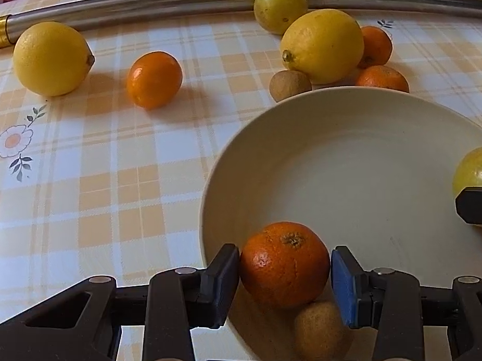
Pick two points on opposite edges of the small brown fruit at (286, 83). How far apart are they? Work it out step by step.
Real span ≈ 2.7 cm
Edges: (269, 90), (307, 76)
Span in pixels = √((307 − 269)² + (90 − 76)²) = 40 px
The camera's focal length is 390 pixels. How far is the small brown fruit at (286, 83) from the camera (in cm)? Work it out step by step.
Distance = focal length × real span / span in pixels = 390 × 2.7 / 40 = 26.3 cm
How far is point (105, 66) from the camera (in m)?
0.29
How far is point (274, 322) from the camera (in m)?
0.15
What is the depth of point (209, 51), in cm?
30.8
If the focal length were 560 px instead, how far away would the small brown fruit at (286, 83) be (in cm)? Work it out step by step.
Distance = focal length × real span / span in pixels = 560 × 2.7 / 40 = 37.8 cm
